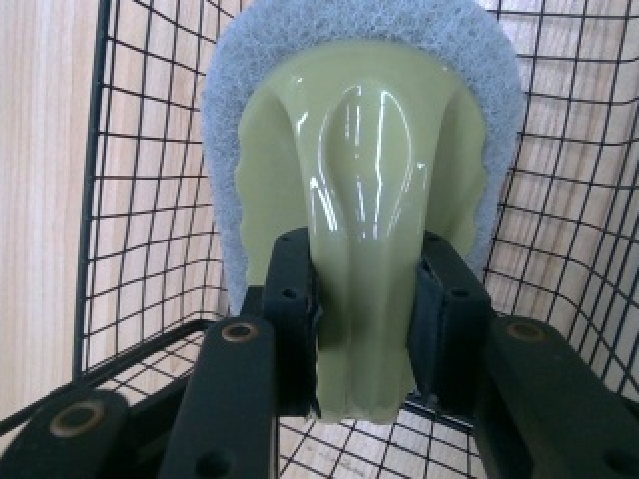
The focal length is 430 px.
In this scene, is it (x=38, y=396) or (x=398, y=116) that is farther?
(x=38, y=396)

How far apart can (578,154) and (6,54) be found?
0.947 ft

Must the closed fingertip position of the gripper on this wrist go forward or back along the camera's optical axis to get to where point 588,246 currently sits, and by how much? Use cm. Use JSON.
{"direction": "forward", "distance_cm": 4.1}

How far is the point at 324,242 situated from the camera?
9.4 centimetres

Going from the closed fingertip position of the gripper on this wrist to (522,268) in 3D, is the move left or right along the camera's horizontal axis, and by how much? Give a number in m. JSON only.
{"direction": "right", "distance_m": 0.067}

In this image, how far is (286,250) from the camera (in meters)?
0.103

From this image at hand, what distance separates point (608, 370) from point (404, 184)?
0.407 ft

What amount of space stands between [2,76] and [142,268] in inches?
5.56

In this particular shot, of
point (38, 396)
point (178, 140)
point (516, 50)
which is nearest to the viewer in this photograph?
point (516, 50)

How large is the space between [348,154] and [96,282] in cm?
19.6

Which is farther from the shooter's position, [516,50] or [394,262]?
[516,50]

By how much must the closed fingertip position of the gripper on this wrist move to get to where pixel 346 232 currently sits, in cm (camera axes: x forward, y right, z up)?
(-2.0, -0.3, 0.8)

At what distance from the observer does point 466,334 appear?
8.1 cm

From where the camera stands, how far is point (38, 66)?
0.755ft

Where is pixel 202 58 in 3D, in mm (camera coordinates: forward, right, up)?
(192, -52, 81)

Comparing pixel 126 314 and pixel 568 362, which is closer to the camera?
pixel 568 362

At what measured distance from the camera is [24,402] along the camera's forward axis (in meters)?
0.274

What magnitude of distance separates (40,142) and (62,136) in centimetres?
1.7

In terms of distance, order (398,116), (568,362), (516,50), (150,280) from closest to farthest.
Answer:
(568,362)
(398,116)
(516,50)
(150,280)

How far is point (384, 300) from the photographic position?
9.4 cm

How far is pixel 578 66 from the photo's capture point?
145mm

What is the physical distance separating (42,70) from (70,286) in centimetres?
12.0

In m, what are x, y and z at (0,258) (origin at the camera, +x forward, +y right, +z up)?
(0.262, -0.198, -0.012)

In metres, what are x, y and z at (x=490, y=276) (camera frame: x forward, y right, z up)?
(0.167, 0.065, -0.014)

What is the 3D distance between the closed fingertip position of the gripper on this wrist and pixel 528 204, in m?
0.083

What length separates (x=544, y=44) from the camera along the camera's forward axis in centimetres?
14.7

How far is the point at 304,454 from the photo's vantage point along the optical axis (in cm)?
20.8
